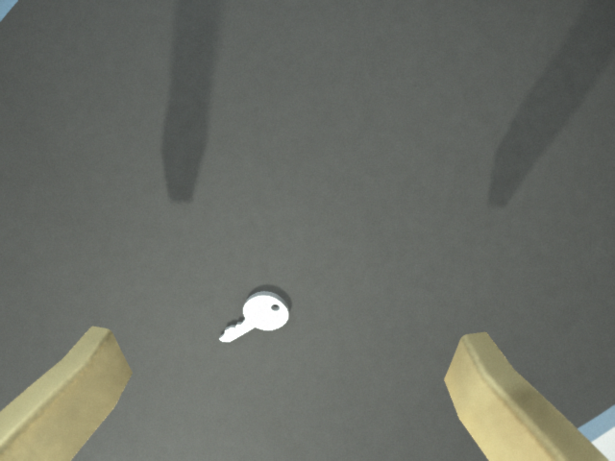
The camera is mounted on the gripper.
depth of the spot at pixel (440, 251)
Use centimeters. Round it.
About 12 centimeters from the camera.
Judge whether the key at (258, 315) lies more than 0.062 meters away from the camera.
Yes.
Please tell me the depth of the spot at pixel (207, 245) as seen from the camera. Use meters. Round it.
About 0.12 meters from the camera.
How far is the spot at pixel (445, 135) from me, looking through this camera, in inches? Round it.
I'd estimate 4 inches.
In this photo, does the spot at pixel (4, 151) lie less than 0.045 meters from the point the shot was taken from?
No.
